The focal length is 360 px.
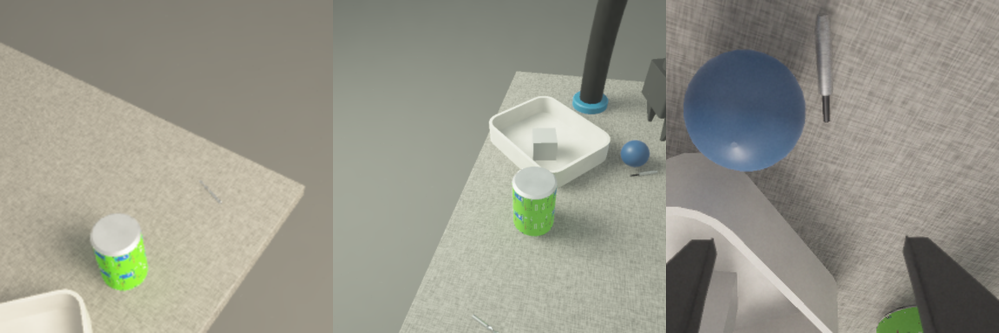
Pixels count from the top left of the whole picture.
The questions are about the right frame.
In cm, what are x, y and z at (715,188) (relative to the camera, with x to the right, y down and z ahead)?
(-6.6, 1.2, 19.9)

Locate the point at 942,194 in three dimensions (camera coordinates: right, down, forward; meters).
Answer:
(0.072, 0.018, 0.241)

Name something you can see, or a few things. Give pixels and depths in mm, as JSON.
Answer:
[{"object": "ball", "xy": [744, 110], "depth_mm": 141}, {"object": "plug", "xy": [824, 61], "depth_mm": 175}]

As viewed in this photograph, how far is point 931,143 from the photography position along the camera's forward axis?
216mm

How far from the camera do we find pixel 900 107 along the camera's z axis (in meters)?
0.201

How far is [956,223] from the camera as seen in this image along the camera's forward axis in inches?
10.16

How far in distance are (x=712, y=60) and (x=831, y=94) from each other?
63 mm

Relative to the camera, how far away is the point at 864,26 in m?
0.174

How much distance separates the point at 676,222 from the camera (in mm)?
249

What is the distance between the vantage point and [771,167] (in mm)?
225

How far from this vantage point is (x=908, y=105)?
201 mm

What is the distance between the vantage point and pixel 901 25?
174 mm

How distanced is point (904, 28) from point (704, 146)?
110 mm
